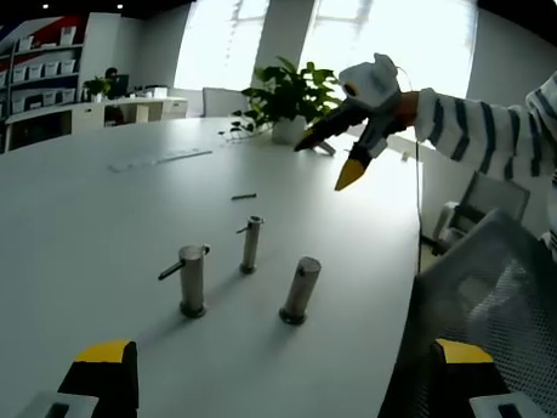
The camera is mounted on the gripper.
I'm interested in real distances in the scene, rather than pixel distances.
The distance separating the spot at (340, 204) and the spot at (374, 168) is roughly 54.4 centimetres.
Taking depth into account, the spot at (95, 322) and the spot at (308, 395) are 18.9 centimetres apart.
Along the camera's viewing axis, the spot at (177, 123) is 110.4 centimetres out.
The spot at (177, 123) lies at a distance from the spot at (238, 61) of about 251.7 centimetres.
Of the spot at (340, 204) and the spot at (374, 168), the camera is farther from the spot at (374, 168).
Along the camera's viewing axis, the spot at (308, 395) is 15.6 centimetres out.
In this image, the depth of the spot at (135, 301) is roughly 20.1 centimetres.
